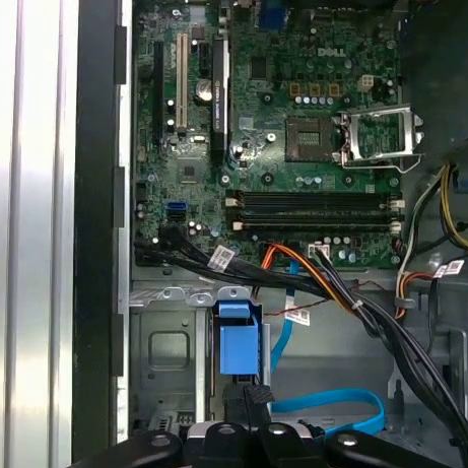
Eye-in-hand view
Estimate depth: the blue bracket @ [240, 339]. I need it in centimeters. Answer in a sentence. Relative to the camera, the blue bracket @ [240, 339] sits at a depth of 22.0 centimeters.
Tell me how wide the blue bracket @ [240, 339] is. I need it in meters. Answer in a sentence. The breadth of the blue bracket @ [240, 339] is about 0.021 meters.
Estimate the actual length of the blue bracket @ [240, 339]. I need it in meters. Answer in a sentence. In real life, the blue bracket @ [240, 339] is about 0.040 meters long.
